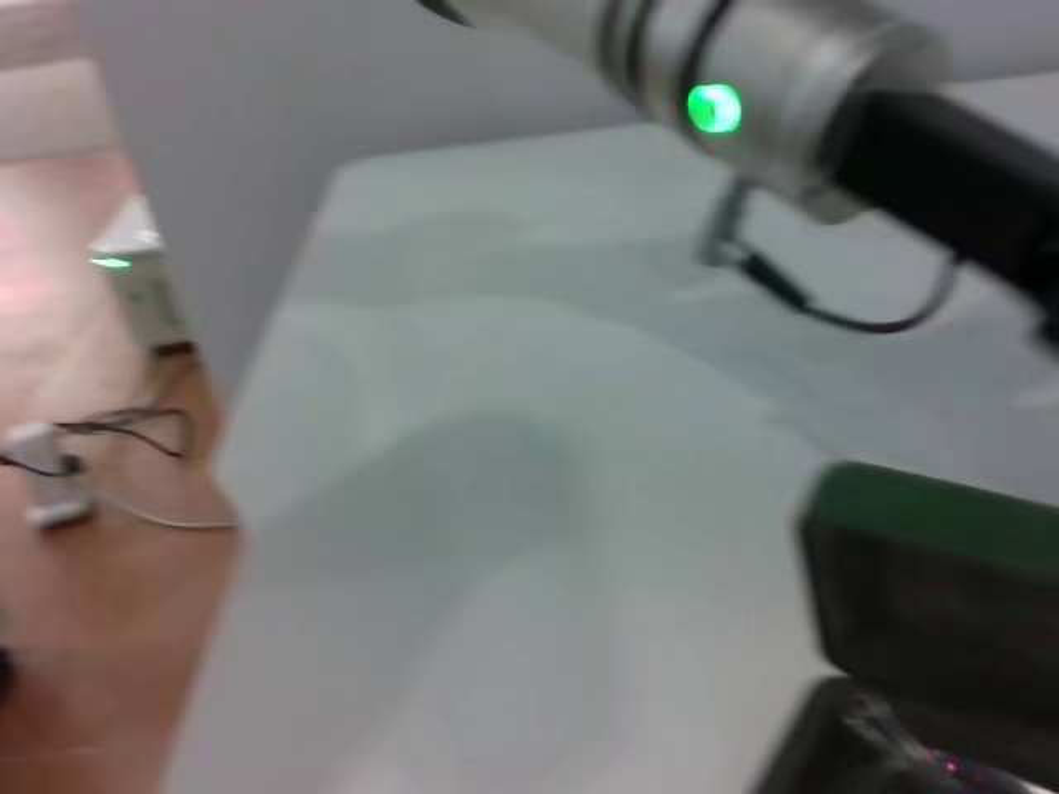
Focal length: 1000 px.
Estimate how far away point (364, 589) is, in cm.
32.2
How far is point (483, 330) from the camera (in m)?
0.471
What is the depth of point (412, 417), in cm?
40.9
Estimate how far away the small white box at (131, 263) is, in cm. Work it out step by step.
Actual size ~ 29.8 cm
Edges: (114, 217), (163, 347)
Size in pixels = sqrt((163 - 114)**2 + (347 - 217)**2) = 139 px
Depth = focal length * actual size / size in pixels = 1000 * 29.8 / 139 = 214.4 cm
